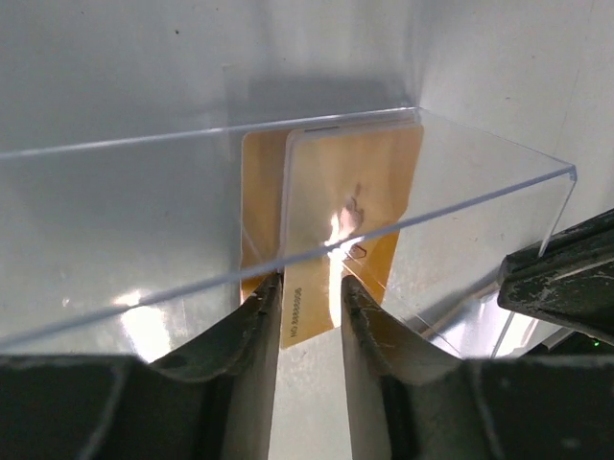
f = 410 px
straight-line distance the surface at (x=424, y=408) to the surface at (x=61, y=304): 11.3 cm
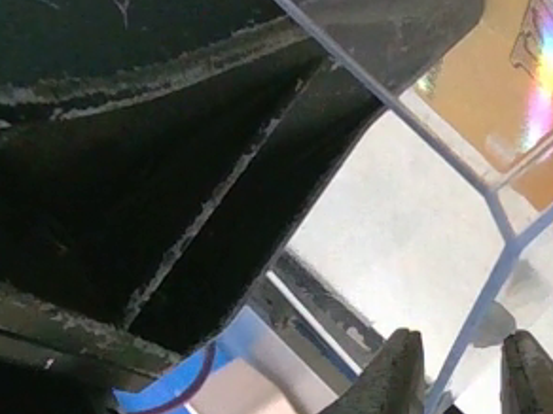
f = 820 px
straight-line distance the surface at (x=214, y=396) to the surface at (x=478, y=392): 40.2 cm
